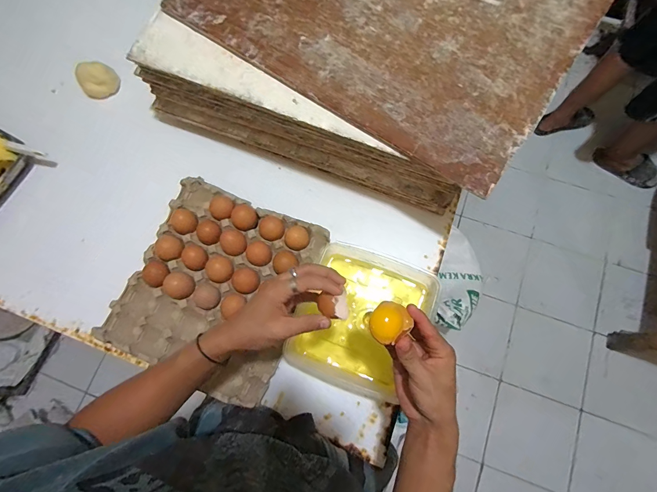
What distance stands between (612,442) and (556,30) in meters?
1.486

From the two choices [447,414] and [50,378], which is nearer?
[447,414]

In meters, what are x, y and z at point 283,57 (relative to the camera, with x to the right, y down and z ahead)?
(-0.069, -0.290, 0.510)

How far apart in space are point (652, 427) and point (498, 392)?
550 mm

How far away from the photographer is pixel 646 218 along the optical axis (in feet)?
4.453

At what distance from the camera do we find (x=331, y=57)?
0.510 meters

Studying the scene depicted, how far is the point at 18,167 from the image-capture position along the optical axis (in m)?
0.669

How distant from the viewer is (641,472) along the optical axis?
1.180m

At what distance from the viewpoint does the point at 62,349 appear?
4.631 ft

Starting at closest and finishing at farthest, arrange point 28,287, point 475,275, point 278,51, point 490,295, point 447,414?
point 447,414
point 278,51
point 28,287
point 475,275
point 490,295

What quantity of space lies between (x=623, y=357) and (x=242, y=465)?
150.2 cm

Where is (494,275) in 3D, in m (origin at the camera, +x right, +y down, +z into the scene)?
(0.665, 0.120, 1.328)

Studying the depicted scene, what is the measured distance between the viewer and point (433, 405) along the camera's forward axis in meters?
0.343

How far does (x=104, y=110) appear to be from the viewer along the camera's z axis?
74.1 centimetres

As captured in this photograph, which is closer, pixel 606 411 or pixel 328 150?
pixel 328 150

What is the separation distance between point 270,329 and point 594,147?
1724 mm

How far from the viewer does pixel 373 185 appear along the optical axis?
598mm

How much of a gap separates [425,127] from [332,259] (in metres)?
0.253

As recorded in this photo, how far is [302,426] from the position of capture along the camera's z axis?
471 millimetres

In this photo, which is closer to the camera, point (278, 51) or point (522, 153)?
point (278, 51)

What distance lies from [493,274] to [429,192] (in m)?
0.926

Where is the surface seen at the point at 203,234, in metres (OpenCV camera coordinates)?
(-0.216, -0.020, 0.572)

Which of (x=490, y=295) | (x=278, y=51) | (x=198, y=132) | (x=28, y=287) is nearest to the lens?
(x=278, y=51)
